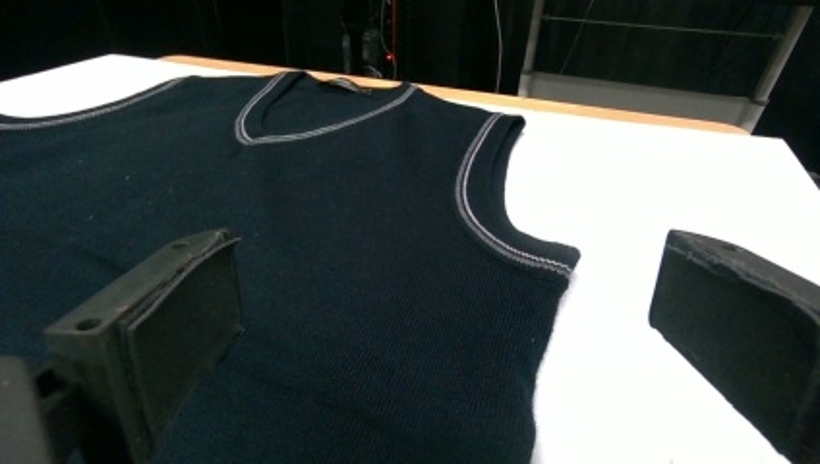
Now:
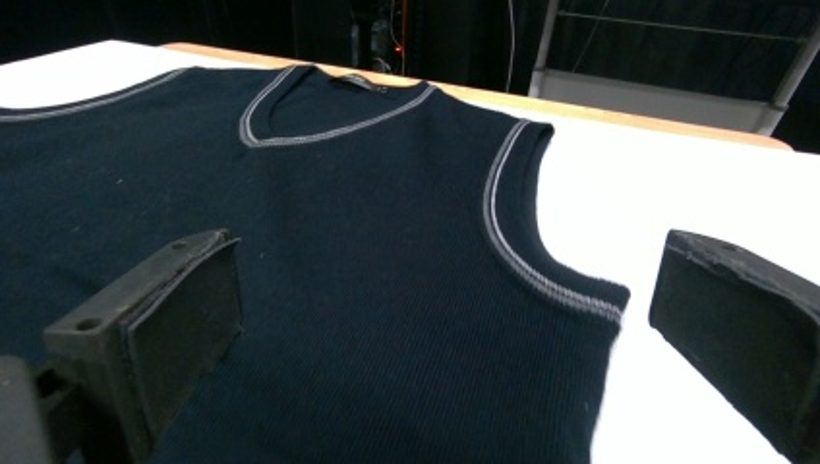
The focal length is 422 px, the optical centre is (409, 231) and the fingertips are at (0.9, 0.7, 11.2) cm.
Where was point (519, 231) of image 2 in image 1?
[486, 207]
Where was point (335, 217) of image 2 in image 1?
[323, 202]
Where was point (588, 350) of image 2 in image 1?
[539, 298]
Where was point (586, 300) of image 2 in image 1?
[540, 260]
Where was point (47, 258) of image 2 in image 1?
[67, 240]
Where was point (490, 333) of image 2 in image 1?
[456, 289]
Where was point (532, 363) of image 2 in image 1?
[490, 309]
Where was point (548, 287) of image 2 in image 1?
[508, 250]
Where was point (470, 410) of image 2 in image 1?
[435, 347]
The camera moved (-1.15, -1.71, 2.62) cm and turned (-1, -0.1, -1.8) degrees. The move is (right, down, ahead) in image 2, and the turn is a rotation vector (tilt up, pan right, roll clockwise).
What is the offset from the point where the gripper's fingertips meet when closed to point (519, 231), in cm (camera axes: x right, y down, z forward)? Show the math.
Same point in image 1: (486, 207)
Lens distortion: small
Corrected for the turn = (486, 207) rotated by (1, 0.1, 1.8) degrees = (488, 202)
Disparity in x = 488 − 519 = -31 px
Pixels from centre = 488 − 409 = 79 px
Depth = (focal length × move right − pixels from centre × move ahead) / disparity = (422 × (-1.15) − 79 × 2.62) / (-31) = (-485.3 − 206.98) / (-31) = -692.28 / (-31) = 22.3 cm
Right of the camera = (x − centre x) × depth / focal length = (519 − 409) × 22.3 / 422 = 5.8 cm
Down from the camera = (y − centre y) × depth / focal length = (231 − 231) × 22.3 / 422 = 0.0 cm
From the fingertips = (right, down, depth) − fingertips = (5.8, 0.0, 22.3) − (0.9, 0.7, 11.2) = (4.9, -0.7, 11.1) cm
Would closing now pinch that exact spot? no
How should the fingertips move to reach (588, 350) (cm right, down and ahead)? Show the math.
Same point in image 1: (539, 298)
Lens distortion: small
Corrected for the turn = (539, 298) rotated by (1, 0.1, 1.8) degrees = (537, 295)
Disparity in y = 295 − 350 = -55 px
Pixels from centre = 295 − 231 = 64 px
Depth = (focal length × move down − pixels from centre × move ahead) / disparity = (422 × (-1.71) − 64 × 2.62) / (-55) = (-721.62 − 167.68) / (-55) = -889.3 / (-55) = 16.2 cm
Right of the camera = (x − centre x) × depth / focal length = (588 − 409) × 16.2 / 422 = 6.9 cm
Down from the camera = (y − centre y) × depth / focal length = (350 − 231) × 16.2 / 422 = 4.6 cm
From the fingertips = (right, down, depth) − fingertips = (6.9, 4.6, 16.2) − (0.9, 0.7, 11.2) = (6.0, 3.9, 5.0) cm
Would closing now pinch that exact spot? no
